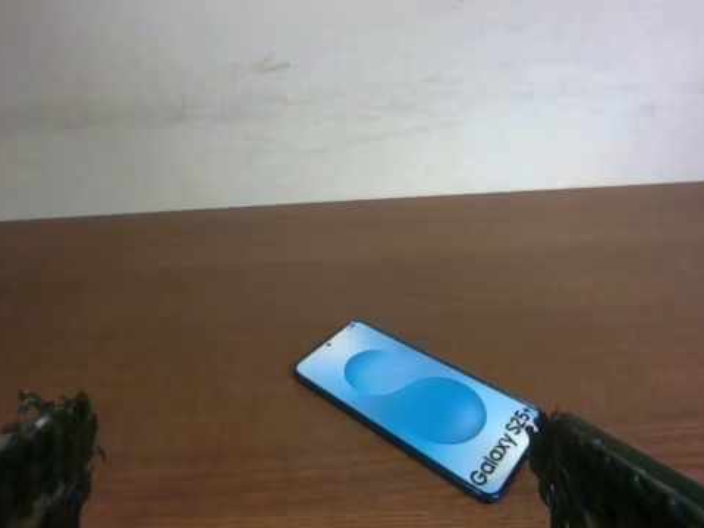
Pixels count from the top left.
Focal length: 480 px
Say whether the point at <455, 314> sits closer to the lens than the point at <654, 88> does.
=> yes
So is the point at <201, 361> further from the camera than 0.2 metres, would you say?
=> yes
distance the point at <263, 138> and the point at <201, 361>
I need it in m.
=> 0.312
depth of the point at <335, 192>
I need it in m.
=> 0.619
